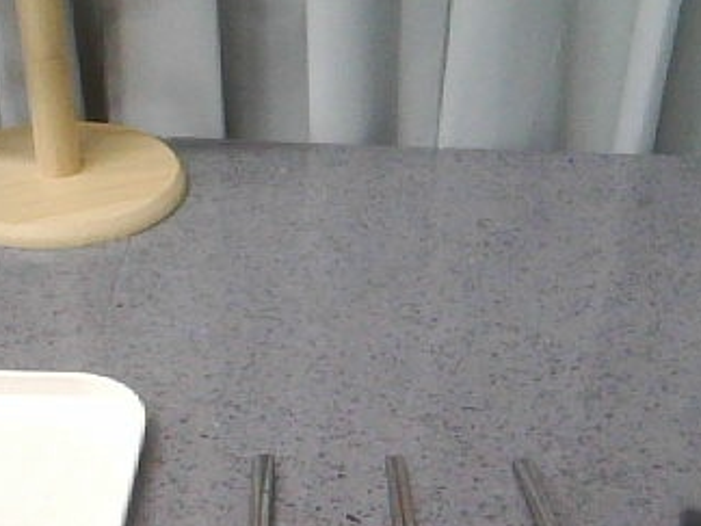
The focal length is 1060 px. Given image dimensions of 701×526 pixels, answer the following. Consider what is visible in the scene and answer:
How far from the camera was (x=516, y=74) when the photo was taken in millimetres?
698

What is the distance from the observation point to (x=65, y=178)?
24.71 inches

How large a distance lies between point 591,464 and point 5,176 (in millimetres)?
377

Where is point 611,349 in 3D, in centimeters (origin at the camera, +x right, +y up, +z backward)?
(12.8, -4.3, -52.4)

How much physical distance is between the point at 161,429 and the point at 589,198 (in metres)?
0.33

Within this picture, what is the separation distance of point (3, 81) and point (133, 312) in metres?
0.26

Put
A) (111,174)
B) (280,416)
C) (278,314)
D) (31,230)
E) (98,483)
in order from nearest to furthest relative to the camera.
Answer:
1. (98,483)
2. (280,416)
3. (278,314)
4. (31,230)
5. (111,174)

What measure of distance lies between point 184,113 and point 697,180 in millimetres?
335

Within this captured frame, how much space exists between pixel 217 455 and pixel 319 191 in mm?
251

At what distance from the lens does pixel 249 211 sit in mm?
633

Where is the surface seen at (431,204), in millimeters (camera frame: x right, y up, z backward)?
(49, 35, -650)

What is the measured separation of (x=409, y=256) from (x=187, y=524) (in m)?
0.24

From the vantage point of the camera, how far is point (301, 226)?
2.029ft

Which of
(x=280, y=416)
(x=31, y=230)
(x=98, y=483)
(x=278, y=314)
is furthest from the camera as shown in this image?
(x=31, y=230)

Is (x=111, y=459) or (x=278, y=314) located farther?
(x=278, y=314)

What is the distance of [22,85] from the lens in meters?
0.71

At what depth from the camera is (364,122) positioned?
71.5 centimetres

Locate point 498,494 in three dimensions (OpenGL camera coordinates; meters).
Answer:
(0.060, -0.094, -0.431)

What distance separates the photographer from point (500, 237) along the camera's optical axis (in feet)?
2.03

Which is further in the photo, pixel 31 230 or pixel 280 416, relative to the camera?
pixel 31 230

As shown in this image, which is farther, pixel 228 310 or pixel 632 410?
pixel 228 310

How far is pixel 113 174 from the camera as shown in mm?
636

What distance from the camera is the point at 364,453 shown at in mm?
448
